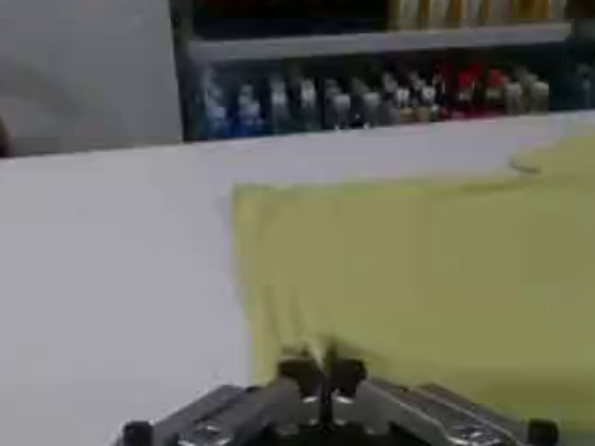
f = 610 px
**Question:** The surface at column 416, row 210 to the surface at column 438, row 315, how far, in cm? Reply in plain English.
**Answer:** Straight-line distance, the surface at column 416, row 210 to the surface at column 438, row 315: 14.6 centimetres.

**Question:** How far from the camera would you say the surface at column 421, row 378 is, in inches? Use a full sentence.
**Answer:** The surface at column 421, row 378 has a depth from the camera of 13.9 inches.

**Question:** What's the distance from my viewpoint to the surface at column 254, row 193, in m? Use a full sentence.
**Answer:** The surface at column 254, row 193 is at a depth of 0.557 metres.

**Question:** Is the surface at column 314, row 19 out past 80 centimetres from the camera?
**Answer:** yes

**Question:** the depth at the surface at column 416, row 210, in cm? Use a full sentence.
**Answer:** The distance between the lens and the surface at column 416, row 210 is 53.2 centimetres.

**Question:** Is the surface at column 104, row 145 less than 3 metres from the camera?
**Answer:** yes

